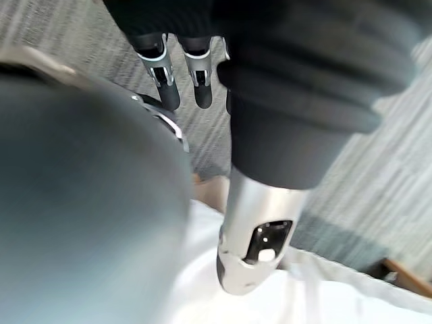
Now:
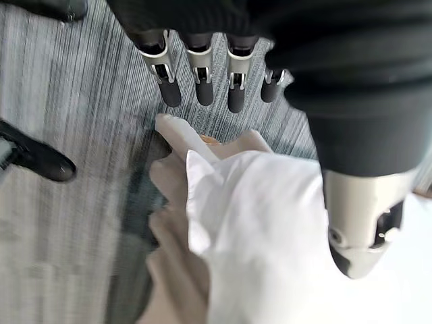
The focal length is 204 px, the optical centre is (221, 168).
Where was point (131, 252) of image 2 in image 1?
hidden
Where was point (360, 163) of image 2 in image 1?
on the gripper
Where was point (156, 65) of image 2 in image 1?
on the gripper
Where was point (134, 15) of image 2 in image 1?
on the gripper
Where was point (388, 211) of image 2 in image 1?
on the gripper
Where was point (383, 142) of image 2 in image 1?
on the gripper
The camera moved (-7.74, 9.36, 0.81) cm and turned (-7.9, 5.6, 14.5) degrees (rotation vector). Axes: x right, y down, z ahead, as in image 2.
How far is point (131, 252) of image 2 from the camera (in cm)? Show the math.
In image 1: hidden, so can't triangulate
Depth ~ 75.3 cm
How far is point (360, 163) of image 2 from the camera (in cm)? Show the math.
In image 1: it moves with the camera, so can't triangulate
Depth ~ 6.8 cm
